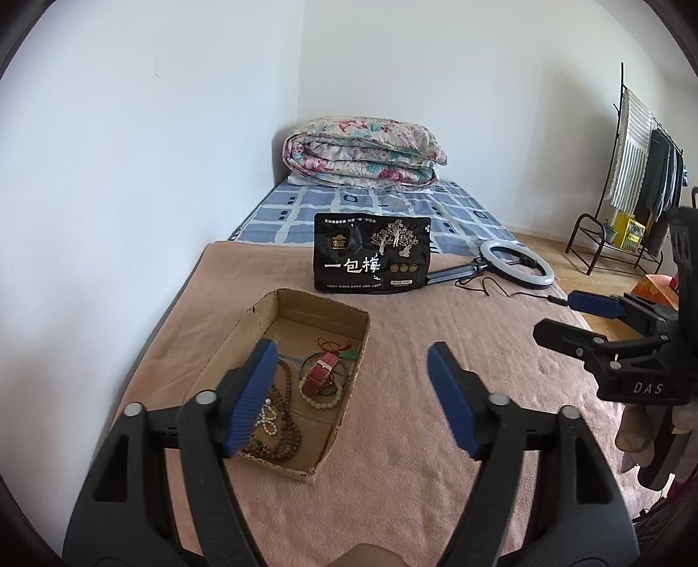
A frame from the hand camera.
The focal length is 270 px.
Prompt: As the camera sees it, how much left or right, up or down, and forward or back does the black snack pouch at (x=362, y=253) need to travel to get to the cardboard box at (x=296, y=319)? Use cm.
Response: 11 cm left, 12 cm down, 7 cm back.

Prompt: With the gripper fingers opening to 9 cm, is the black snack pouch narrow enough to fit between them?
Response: No.

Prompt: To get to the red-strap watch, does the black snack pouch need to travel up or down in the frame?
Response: Down.

